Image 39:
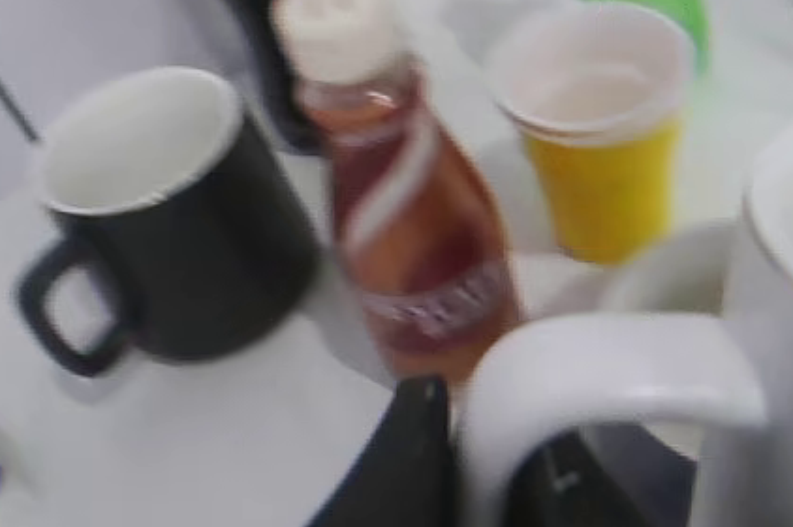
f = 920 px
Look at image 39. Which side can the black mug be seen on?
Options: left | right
left
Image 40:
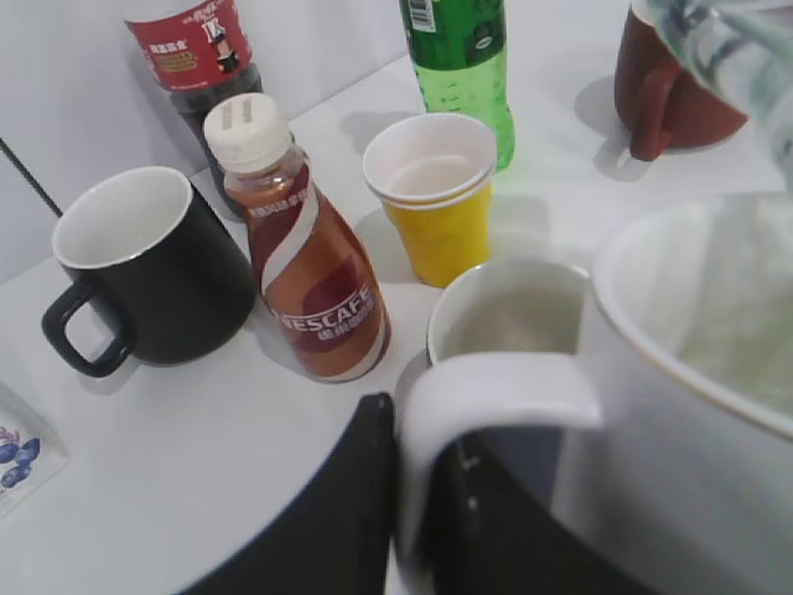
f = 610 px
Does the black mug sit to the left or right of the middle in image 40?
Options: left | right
left
